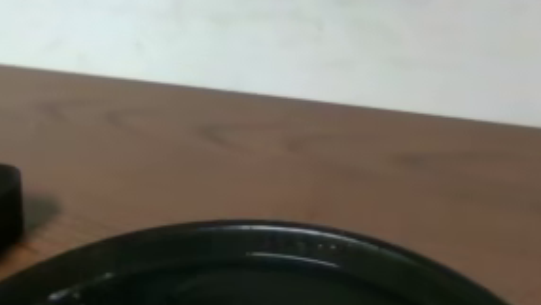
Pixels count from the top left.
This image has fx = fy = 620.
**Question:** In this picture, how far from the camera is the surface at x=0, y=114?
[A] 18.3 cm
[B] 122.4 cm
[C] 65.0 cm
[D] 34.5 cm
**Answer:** C

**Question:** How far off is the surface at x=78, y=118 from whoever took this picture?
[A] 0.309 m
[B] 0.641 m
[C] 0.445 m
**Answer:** B

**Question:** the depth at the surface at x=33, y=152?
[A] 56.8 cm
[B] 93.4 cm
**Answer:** A

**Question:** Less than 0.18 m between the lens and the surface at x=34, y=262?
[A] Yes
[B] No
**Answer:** B

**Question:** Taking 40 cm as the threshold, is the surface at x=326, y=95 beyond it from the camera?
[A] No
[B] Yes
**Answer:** B

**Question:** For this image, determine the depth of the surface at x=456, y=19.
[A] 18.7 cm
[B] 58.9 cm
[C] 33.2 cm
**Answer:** B

